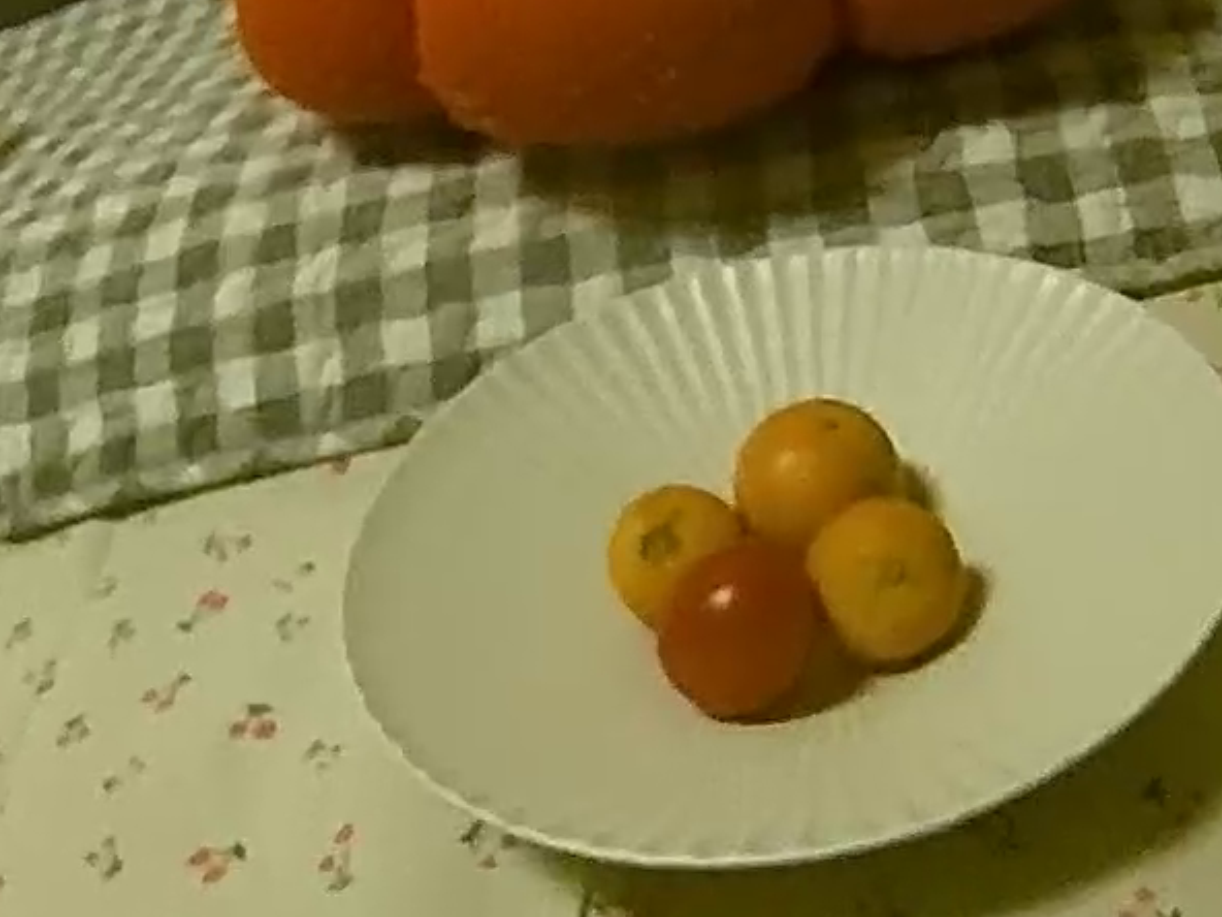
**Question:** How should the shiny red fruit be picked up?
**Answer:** Gently, without squeezing it

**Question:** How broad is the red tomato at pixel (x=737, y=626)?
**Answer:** 34 millimetres

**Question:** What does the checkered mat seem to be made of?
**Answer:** It seems to be made of woven fabric.

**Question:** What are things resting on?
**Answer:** A patterned tablecloth and checkered cloth

